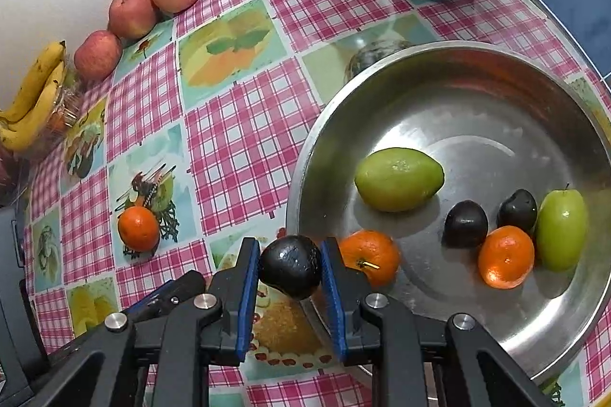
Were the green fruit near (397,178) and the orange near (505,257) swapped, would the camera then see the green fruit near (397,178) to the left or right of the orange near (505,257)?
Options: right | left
right

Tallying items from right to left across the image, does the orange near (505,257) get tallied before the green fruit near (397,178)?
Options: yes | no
yes

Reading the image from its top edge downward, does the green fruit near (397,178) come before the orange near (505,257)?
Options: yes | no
yes

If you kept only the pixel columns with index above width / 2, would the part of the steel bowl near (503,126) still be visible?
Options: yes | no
yes

